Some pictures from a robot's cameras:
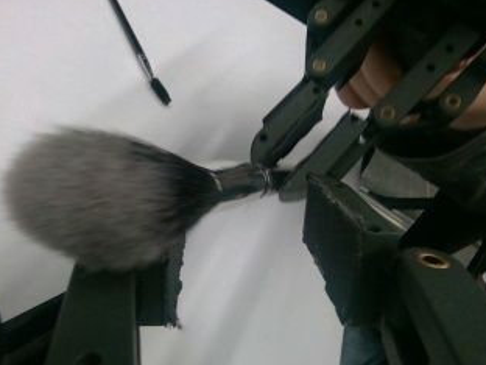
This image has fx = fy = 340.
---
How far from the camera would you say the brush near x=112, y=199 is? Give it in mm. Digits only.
69
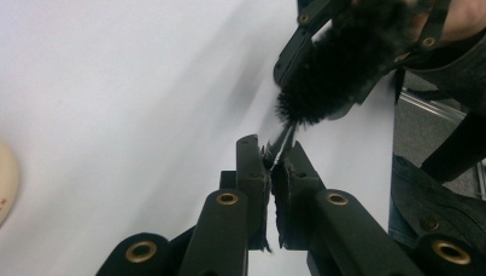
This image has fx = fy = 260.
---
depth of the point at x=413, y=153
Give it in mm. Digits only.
1018
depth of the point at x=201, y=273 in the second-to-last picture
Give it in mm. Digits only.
184
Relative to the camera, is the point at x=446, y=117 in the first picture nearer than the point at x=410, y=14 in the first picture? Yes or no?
yes
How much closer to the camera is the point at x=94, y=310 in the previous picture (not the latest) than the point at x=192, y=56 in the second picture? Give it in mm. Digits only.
221
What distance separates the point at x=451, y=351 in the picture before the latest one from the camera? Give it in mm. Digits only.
52
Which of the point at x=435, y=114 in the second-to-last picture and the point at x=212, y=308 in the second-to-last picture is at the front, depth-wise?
point at x=435, y=114 in the second-to-last picture
